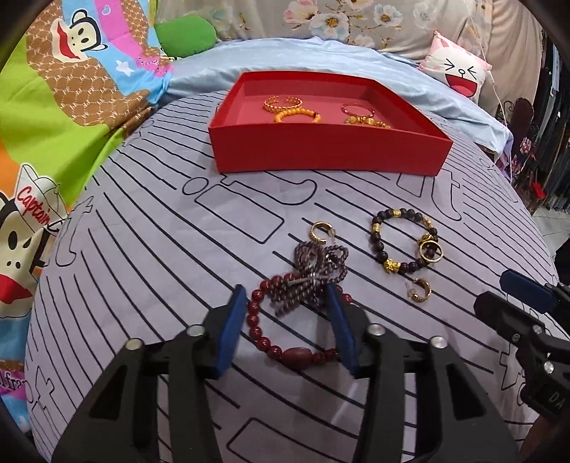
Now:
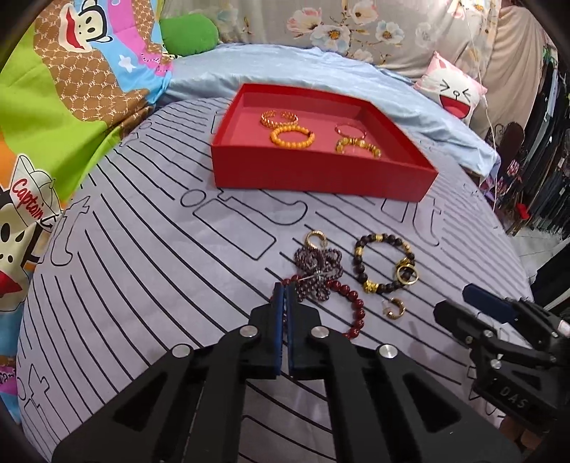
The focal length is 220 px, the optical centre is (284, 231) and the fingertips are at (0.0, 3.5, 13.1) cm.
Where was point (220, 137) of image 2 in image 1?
[220, 122]
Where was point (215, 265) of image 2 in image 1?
[219, 252]
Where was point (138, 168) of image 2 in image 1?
[140, 164]
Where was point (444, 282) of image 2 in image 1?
[470, 259]
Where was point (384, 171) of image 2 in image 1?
[395, 142]
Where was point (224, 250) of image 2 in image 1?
[228, 235]
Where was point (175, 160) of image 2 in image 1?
[177, 151]
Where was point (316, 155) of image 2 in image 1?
[321, 127]
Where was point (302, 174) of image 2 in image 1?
[309, 151]
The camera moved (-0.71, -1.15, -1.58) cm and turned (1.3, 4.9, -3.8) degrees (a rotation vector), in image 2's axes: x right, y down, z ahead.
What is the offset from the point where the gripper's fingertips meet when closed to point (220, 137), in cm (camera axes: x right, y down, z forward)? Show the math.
Match in image 1: (220, 122)
Lens distortion: too large to triangulate
Depth by eye ≈ 19.9 cm
Right of the camera ≈ -6.4 cm
Down from the camera ≈ -9.5 cm
From the fingertips = (right, down, depth) - fingertips = (-6.4, -9.5, 19.9) - (0.0, 3.5, 13.1) = (-6.4, -13.0, 6.8) cm
Would closing now pinch that exact spot? no
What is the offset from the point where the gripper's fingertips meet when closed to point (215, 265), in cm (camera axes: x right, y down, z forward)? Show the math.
Match in image 1: (219, 252)
Lens distortion: small
Without the rotation = (219, 252) rotated by (-1.3, -4.9, 3.8) degrees = (196, 253)
Disparity in x = 196 - 215 = -19 px
Pixels from centre = 196 - 284 = -88 px
Depth = (focal length * move right - pixels from centre * move ahead) / disparity = (220 * (-0.71) - (-88) * (-1.58)) / (-19) = (-156.2 - 139.04) / (-19) = -295.24 / (-19) = 15.5 cm
Right of the camera ≈ -5.1 cm
Down from the camera ≈ 2.5 cm
From the fingertips = (right, down, depth) - fingertips = (-5.1, 2.5, 15.5) - (0.0, 3.5, 13.1) = (-5.1, -1.0, 2.4) cm
Would closing now pinch that exact spot? no
